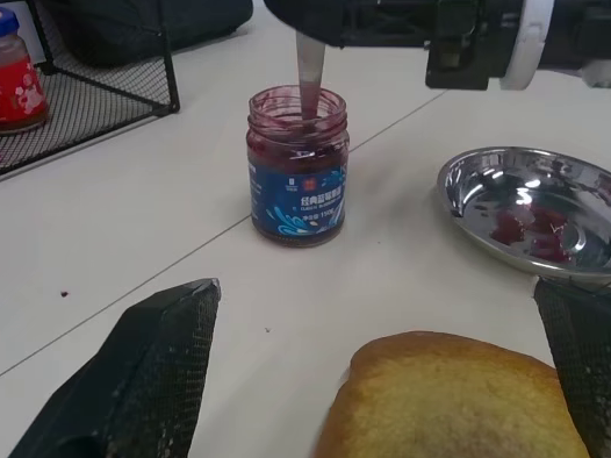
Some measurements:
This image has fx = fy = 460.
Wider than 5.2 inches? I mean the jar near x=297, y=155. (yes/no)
no
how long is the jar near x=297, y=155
I'd guess 3.6 inches.
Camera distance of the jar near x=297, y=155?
About 9.4 inches.
